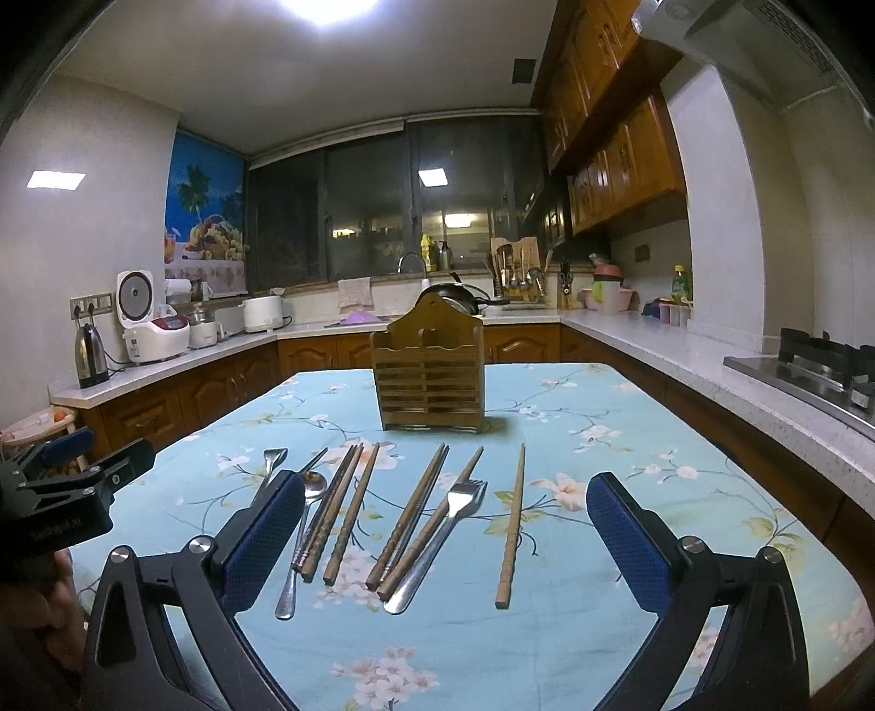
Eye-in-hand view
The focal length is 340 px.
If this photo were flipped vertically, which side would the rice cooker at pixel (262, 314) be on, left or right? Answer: left
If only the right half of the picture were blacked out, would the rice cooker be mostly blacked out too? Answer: no
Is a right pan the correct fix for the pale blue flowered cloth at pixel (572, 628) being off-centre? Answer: yes
